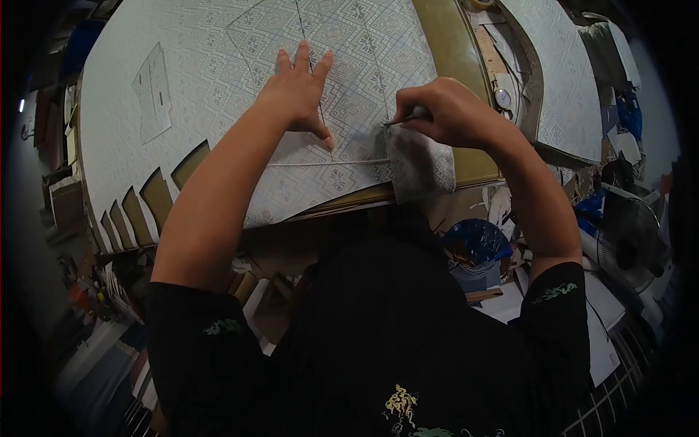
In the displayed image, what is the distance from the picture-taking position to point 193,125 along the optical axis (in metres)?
0.369

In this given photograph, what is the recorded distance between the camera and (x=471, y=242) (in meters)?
1.149

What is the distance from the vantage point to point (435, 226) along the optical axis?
126.0cm

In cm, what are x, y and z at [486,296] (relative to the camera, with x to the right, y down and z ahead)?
(95.1, 56.2, 121.7)

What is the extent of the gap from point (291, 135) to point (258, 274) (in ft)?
5.029

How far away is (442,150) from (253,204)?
35.6cm

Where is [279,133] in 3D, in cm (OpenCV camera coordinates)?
(-7.4, -9.0, 23.3)

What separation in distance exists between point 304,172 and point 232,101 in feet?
0.669

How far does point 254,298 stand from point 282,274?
28.6cm

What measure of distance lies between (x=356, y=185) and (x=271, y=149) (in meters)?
0.174

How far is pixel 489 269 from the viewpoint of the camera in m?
1.081

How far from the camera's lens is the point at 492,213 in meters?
1.204

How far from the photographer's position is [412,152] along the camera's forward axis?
339 millimetres

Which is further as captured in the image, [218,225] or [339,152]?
[339,152]

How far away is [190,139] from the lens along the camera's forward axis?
1.244 ft

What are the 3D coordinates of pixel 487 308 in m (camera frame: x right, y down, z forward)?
(0.972, 0.658, 1.205)

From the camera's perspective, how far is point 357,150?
0.350m

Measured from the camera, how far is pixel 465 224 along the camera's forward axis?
121.2 cm

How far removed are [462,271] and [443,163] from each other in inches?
40.49
